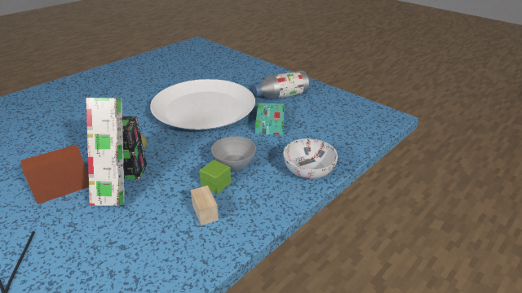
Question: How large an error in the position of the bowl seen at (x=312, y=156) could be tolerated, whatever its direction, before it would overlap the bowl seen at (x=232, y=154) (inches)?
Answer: 2.0

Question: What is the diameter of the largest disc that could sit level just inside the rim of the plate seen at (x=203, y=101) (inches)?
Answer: 9.2

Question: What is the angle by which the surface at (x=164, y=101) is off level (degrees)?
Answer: 32

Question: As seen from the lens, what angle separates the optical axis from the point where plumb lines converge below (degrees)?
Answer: 55

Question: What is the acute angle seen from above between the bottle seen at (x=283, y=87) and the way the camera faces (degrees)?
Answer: 68

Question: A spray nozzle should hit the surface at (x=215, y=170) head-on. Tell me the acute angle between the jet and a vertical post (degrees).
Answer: 1

